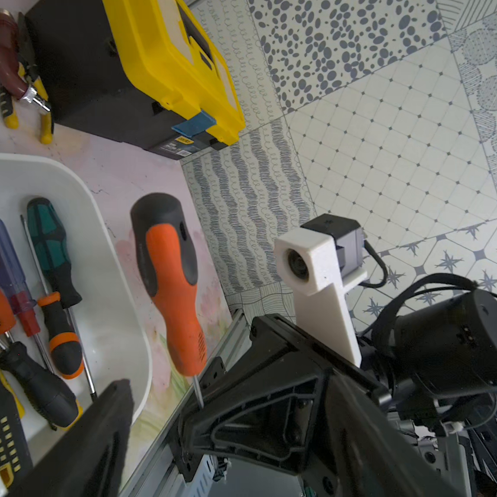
What length does the handle seen at (x=167, y=261) have? A rough figure will do. About 0.08 meters.
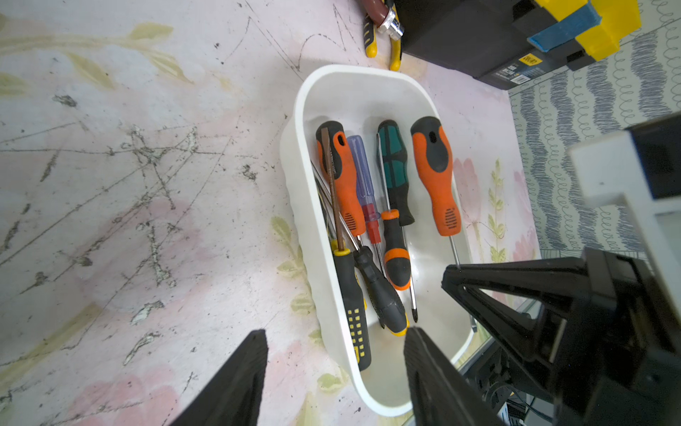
What length does the thick handle seen at (x=431, y=144) have? A rough figure will do. About 0.08 meters.
